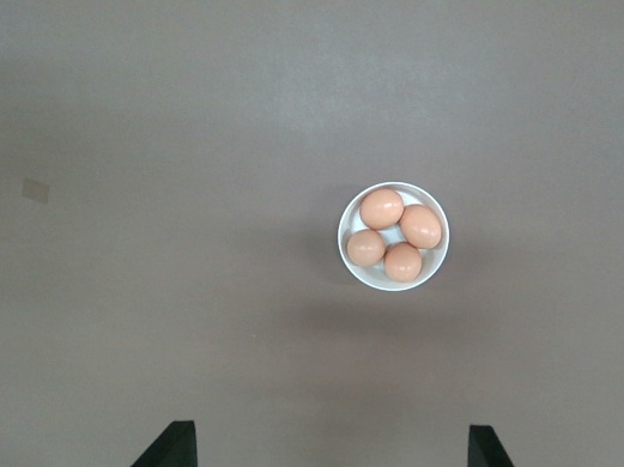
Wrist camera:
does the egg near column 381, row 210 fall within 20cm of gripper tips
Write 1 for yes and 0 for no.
0

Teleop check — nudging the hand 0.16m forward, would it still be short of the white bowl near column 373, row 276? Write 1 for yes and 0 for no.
1

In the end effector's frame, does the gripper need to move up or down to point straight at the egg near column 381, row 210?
up

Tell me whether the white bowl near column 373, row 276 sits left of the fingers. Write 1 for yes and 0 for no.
0

